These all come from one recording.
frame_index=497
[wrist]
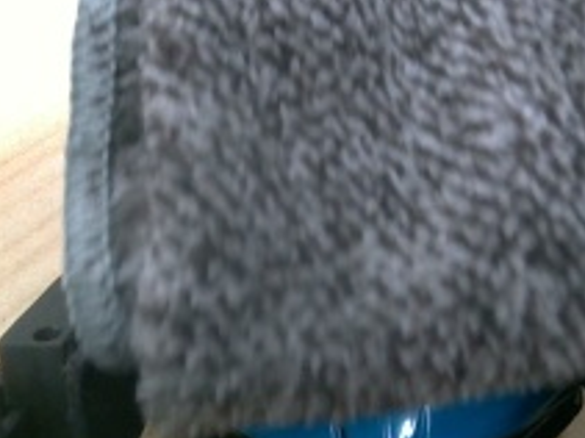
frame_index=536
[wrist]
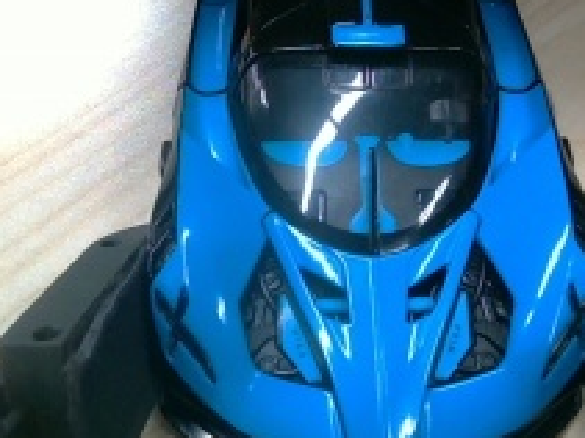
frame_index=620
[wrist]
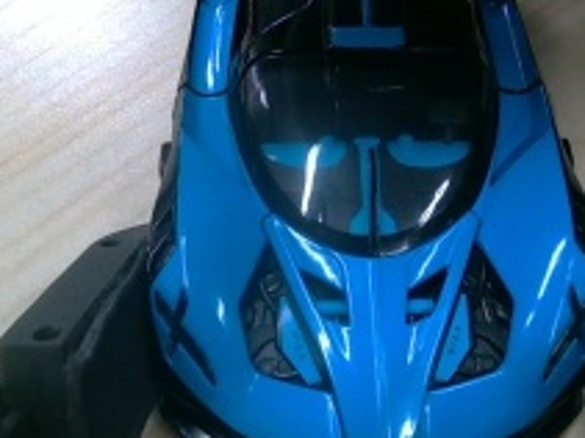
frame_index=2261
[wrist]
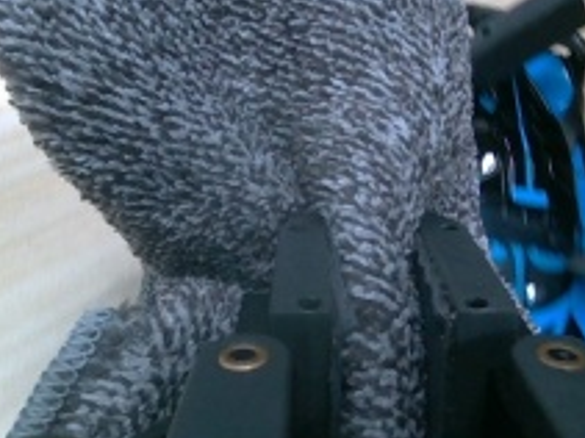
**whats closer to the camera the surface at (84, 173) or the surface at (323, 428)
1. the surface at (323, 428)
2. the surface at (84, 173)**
1

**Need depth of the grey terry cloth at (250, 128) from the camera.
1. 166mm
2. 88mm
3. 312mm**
2

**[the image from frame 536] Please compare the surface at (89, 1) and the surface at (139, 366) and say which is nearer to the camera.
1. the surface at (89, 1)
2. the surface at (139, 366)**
2

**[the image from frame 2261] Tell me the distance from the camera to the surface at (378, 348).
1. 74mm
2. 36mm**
1

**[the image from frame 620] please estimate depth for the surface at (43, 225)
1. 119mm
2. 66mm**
1

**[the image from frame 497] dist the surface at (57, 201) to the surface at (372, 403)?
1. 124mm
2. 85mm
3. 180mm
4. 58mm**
2

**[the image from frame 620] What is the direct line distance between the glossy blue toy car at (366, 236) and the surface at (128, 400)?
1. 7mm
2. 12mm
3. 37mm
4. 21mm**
3

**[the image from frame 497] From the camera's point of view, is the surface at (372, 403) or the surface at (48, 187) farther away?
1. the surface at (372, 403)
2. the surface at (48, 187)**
2

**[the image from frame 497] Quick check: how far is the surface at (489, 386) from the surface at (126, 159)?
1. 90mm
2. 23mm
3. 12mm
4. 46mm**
4

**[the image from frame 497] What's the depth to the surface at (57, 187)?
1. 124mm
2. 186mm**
1

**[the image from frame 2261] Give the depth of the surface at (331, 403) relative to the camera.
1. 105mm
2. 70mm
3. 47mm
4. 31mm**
2

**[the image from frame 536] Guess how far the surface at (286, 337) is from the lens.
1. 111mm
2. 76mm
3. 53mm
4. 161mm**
2

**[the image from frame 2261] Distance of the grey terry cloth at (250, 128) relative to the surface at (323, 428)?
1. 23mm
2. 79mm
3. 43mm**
3

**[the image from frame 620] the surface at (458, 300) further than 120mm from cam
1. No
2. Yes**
1

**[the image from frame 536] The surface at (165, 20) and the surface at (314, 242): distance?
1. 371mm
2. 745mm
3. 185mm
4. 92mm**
4

